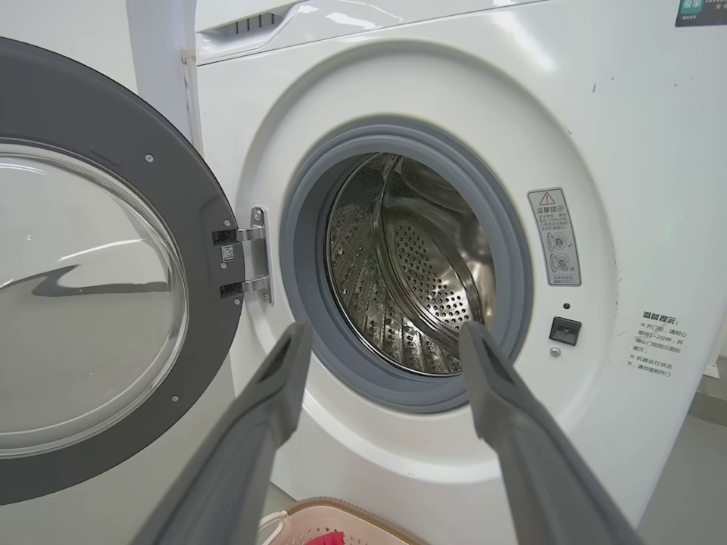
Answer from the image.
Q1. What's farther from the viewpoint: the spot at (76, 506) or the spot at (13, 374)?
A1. The spot at (76, 506).

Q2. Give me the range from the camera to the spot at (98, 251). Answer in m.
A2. Around 0.406 m.

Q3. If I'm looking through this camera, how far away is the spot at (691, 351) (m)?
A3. Around 0.251 m.

